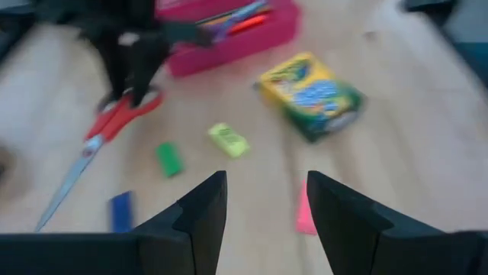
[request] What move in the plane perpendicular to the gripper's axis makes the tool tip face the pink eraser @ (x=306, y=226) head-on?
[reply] That's 4.3 cm right and 9.0 cm down.
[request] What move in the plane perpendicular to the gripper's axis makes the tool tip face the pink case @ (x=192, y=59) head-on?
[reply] That's 8.5 cm left and 4.3 cm up.
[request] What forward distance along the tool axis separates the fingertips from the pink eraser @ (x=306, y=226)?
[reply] Approximately 8.1 cm.
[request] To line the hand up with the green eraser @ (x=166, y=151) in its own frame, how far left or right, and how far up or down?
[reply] Shift 10.1 cm left and 5.4 cm down.
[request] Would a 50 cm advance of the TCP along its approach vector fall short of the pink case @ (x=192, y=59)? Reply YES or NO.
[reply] NO.
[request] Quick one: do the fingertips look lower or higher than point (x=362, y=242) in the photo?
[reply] In the photo, the fingertips appear higher than point (x=362, y=242).
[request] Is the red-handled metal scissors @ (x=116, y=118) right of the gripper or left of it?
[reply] I'd say left.
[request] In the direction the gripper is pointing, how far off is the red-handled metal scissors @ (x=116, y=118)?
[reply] About 16.0 cm along the axis.
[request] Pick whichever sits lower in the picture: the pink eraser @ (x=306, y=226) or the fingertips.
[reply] The pink eraser @ (x=306, y=226) is lower in the picture.
